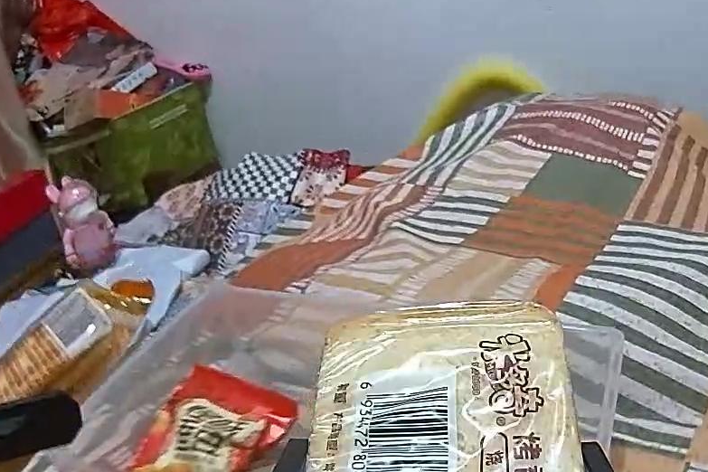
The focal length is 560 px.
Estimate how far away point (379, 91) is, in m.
1.60
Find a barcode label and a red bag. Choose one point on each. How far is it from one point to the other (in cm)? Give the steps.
Barcode label: pixel (401, 460), depth: about 10.2 cm
Red bag: pixel (60, 19), depth: about 149.4 cm
Offset across the image: about 179.7 cm
Depth offset = 149.4 - 10.2 = 139.2 cm
Distance = sqrt(offset across the image^2 + depth offset^2) = sqrt(179.7^2 + 139.2^2) = 227.3 cm
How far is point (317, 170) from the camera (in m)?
1.09
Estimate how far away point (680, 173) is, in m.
0.58
